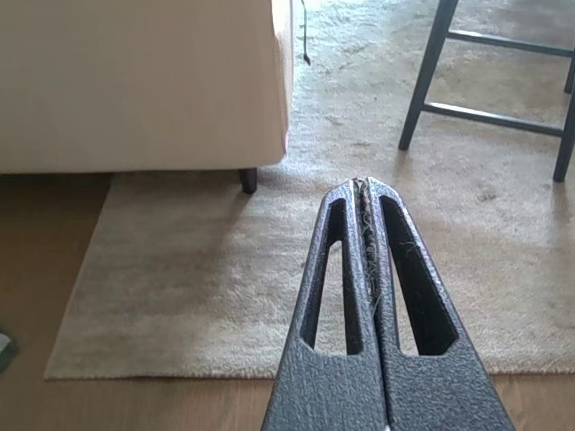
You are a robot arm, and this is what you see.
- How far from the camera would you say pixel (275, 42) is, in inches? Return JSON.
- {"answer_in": 33.0}
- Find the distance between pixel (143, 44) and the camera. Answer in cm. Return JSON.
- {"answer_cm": 82.4}
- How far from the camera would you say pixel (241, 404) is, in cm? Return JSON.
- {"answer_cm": 86.7}
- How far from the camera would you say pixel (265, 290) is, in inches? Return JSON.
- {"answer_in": 39.4}
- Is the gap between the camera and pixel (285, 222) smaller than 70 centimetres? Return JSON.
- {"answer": false}
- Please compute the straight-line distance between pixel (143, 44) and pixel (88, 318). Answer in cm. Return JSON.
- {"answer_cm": 52.6}
